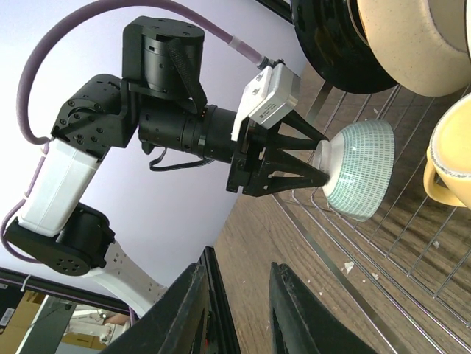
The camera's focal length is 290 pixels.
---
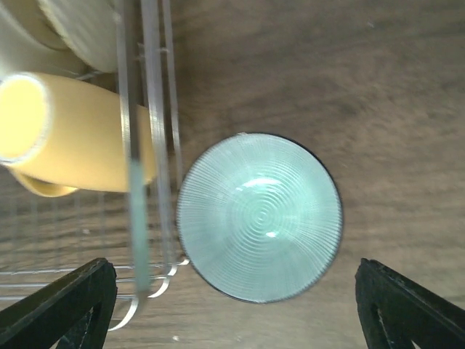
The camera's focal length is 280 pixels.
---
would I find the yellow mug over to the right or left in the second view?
left
